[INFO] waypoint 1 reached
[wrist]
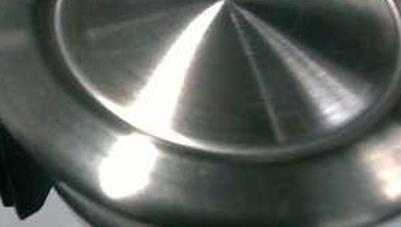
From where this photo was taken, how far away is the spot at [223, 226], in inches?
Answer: It's 2 inches away.
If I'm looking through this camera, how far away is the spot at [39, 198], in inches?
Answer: The camera is 3 inches from the spot at [39, 198].
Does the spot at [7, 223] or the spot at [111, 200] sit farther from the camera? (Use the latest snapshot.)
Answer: It would be the spot at [7, 223].
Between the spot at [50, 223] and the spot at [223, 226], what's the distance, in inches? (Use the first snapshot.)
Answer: Around 7 inches, point to point.
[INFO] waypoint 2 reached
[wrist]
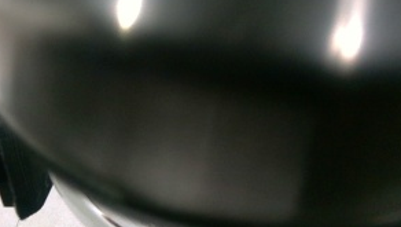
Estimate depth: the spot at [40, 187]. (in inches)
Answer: Approximately 3 inches.
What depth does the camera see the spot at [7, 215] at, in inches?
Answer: It's about 8 inches away.
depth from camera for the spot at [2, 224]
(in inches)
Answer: Its depth is about 8 inches.
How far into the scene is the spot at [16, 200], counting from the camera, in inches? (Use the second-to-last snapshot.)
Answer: 3 inches from the camera.
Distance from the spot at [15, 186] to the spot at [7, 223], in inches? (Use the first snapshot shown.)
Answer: 5 inches
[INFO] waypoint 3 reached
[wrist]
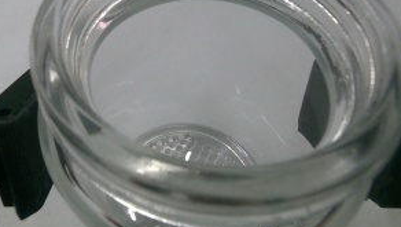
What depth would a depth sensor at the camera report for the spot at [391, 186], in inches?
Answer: It's 3 inches away.
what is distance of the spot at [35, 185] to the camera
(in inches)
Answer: The depth is 3 inches.
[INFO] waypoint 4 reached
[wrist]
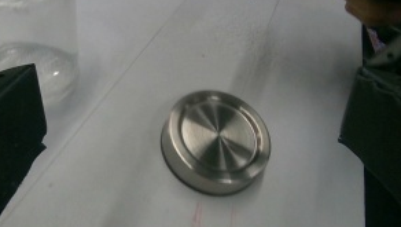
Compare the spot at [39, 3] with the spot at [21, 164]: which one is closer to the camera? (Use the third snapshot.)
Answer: Pretty sure it's the spot at [21, 164].
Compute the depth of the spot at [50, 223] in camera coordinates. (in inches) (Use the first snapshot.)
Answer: About 7 inches from the camera.
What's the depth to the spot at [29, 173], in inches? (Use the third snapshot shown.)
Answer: The spot at [29, 173] sits about 3 inches away.
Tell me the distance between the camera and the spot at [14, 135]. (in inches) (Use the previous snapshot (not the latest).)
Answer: Close to 3 inches.
